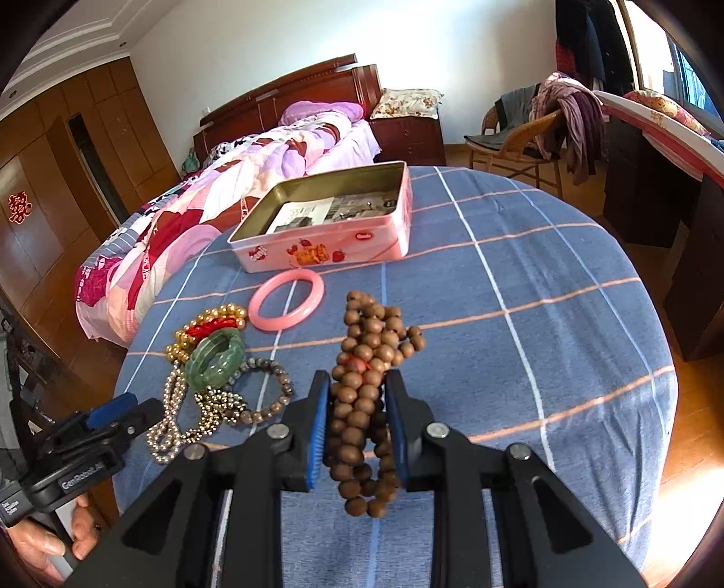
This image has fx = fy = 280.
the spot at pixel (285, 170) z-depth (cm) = 87.4
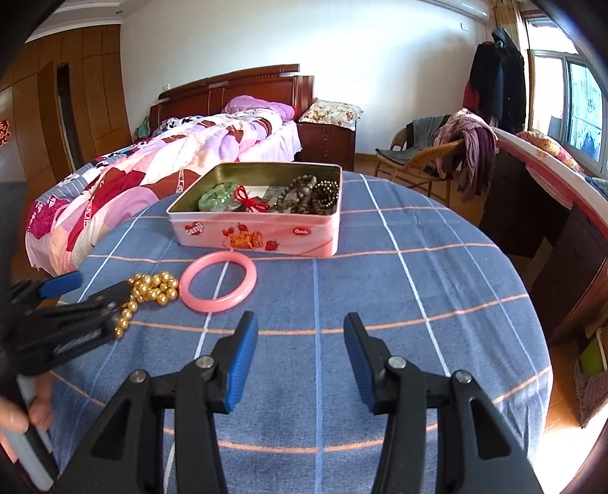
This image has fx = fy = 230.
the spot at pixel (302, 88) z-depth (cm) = 175.5
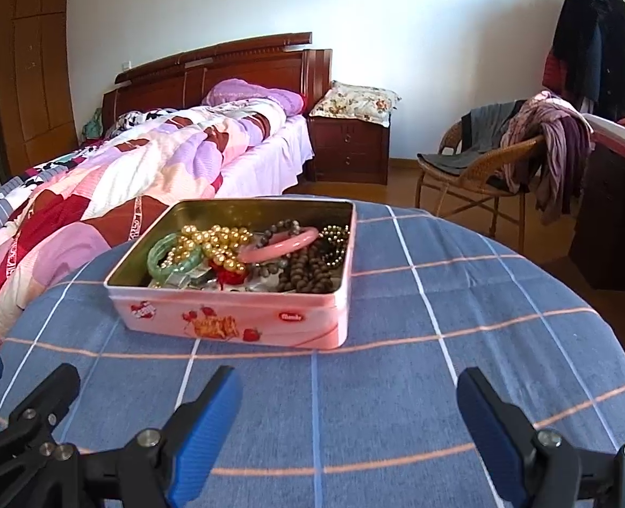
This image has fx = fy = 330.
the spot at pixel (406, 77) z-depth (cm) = 205.4
